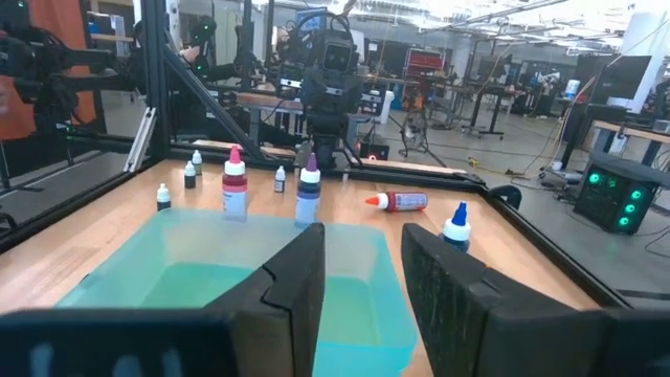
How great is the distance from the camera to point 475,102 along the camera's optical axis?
4415 millimetres

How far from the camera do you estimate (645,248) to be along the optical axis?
8.189ft

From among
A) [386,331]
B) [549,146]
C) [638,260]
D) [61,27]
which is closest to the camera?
[386,331]

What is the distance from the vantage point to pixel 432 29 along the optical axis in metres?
4.237

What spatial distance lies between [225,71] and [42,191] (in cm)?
136.9

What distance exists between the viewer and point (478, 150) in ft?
13.061

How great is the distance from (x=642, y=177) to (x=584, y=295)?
9.425 feet

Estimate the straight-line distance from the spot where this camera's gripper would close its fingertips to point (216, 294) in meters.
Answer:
0.298

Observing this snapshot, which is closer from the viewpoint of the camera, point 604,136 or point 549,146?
point 604,136

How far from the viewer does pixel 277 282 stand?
6.7 centimetres

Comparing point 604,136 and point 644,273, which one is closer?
point 644,273

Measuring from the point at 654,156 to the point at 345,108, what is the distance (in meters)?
3.565

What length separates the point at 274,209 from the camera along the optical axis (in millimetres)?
571

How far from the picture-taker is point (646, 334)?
1.37 inches

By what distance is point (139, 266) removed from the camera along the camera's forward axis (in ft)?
1.083

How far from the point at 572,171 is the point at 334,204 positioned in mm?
3777

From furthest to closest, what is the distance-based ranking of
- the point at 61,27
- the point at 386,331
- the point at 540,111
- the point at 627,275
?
1. the point at 540,111
2. the point at 61,27
3. the point at 627,275
4. the point at 386,331

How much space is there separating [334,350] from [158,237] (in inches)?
9.50

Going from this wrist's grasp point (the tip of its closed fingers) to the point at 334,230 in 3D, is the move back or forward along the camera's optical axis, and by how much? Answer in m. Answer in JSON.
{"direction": "forward", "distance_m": 0.295}

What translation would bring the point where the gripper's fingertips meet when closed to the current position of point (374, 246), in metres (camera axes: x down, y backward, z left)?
(0.051, -0.294, -0.037)

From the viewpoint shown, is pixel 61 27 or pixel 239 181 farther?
pixel 61 27

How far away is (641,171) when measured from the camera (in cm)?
260.4

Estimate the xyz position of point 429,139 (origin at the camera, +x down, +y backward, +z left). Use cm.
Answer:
(-57.9, -411.3, -115.3)

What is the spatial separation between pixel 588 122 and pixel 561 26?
163.4 cm

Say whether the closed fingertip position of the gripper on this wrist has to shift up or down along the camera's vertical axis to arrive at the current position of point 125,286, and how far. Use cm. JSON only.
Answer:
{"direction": "down", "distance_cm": 7.1}

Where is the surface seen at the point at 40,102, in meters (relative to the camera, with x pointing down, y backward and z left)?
(-0.175, -0.690, 0.601)

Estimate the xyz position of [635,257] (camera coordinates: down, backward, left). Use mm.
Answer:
(482, -2350, -2102)
